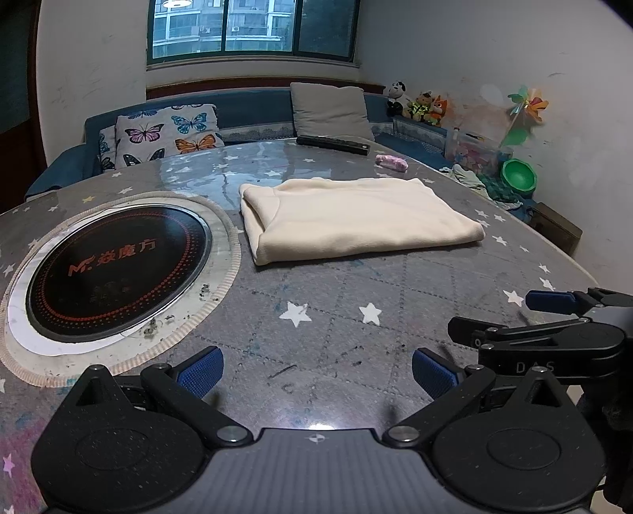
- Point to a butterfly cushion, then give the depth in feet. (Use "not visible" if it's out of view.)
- column 166, row 135, 4.1 feet
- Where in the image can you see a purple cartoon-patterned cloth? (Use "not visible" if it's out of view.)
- not visible
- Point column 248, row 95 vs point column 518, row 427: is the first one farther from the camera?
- Yes
